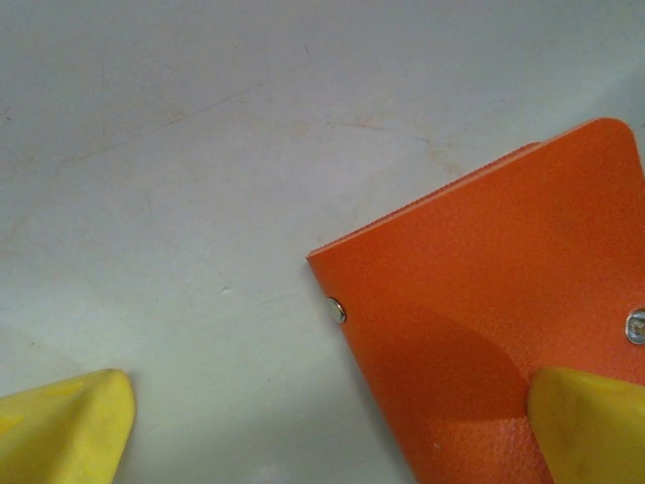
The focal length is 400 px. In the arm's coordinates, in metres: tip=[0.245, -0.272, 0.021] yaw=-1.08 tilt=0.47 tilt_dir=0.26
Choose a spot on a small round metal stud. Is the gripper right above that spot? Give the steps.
Small round metal stud: pixel (337, 313)
Going straight down, the gripper lands at: (327, 380)
Offset right in the image ≈ 0.001 m
Offset up in the image ≈ 0.019 m
Image right, in the arm's axes = (cos(yaw), sin(yaw)) = (cos(-1.08), sin(-1.08)) = (0.471, -0.882)
Image up, in the arm's axes = (-sin(yaw), cos(yaw)) = (0.882, 0.471)
Move = offset right × image right + offset up × image up = 0.001 × (0.471, -0.882) + 0.019 × (0.882, 0.471) = (0.017, 0.008) m
Goal = tip + move = (0.245, -0.272) + (0.017, 0.008) = (0.262, -0.264) m
Length of the move = √(0.017² + 0.008²) = 0.019 m
Lined up (within 0.02 m)? 0.019 < 0.02, so yes
